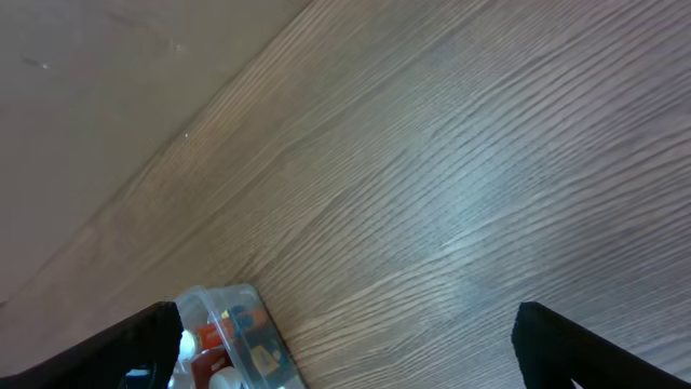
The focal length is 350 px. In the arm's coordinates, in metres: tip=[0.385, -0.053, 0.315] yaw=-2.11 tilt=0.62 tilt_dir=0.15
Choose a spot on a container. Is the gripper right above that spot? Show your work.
Container: pixel (227, 307)
Spot straight below the gripper: (464, 234)
Offset right in the picture ≈ -0.293 m
Offset up in the picture ≈ -0.104 m
Picture right, in the arm's axes = (cos(yaw), sin(yaw)) = (cos(-2.11), sin(-2.11)) = (-0.513, -0.858)
Picture up, in the arm's axes = (-sin(yaw), cos(yaw)) = (0.858, -0.513)
Move = offset right * picture right + offset up * picture up = -0.293 * (-0.513, -0.858) + (-0.104) * (0.858, -0.513) = (0.061, 0.305) m
Target = tip + move = (0.385, -0.053) + (0.061, 0.305) = (0.446, 0.252) m
Length of the move = sqrt(0.061^2 + 0.305^2) = 0.311 m
Lined up (within 0.02 m)? 0.311 >= 0.02, so no
